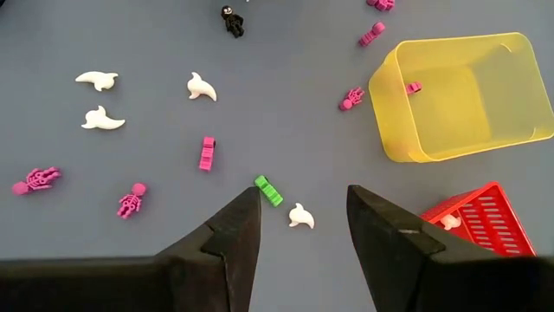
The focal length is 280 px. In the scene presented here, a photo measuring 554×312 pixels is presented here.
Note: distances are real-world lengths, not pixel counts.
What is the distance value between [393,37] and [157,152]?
319 mm

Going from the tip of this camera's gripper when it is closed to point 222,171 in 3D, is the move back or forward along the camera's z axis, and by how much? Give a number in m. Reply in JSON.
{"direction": "forward", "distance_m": 0.181}

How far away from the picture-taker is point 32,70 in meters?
0.266

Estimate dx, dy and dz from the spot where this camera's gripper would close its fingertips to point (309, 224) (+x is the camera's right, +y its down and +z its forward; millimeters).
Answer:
(24, 54, 188)

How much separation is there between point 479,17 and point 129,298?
1.727 ft

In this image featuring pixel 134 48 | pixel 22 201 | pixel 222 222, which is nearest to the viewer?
pixel 222 222

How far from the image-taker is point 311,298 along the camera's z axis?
0.950ft

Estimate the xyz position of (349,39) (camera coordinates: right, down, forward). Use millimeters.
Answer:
(90, -144, 349)

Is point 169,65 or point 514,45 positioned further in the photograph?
point 514,45

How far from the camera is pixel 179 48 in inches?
11.84

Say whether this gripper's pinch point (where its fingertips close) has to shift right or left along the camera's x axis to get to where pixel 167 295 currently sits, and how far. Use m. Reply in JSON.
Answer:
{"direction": "left", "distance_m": 0.025}

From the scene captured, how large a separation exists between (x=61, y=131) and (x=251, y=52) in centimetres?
20.5

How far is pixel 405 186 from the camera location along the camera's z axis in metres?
0.334

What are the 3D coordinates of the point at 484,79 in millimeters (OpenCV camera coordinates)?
(276, -102, 373)

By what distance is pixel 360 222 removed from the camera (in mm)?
92

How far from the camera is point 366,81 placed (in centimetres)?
34.5

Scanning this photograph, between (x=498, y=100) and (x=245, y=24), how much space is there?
0.333 m

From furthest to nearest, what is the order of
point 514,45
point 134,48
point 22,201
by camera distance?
point 514,45 > point 134,48 > point 22,201

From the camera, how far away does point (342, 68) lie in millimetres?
341

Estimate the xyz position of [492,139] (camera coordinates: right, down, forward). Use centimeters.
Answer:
(28.3, -2.1, 36.7)

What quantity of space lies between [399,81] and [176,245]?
277 mm

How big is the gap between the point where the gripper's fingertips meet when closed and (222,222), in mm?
42

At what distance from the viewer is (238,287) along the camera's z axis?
7.2 cm

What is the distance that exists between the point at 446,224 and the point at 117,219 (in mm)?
351

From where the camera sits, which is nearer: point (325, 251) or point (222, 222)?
point (222, 222)

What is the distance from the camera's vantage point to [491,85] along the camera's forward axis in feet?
1.201

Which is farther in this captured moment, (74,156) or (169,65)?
(169,65)
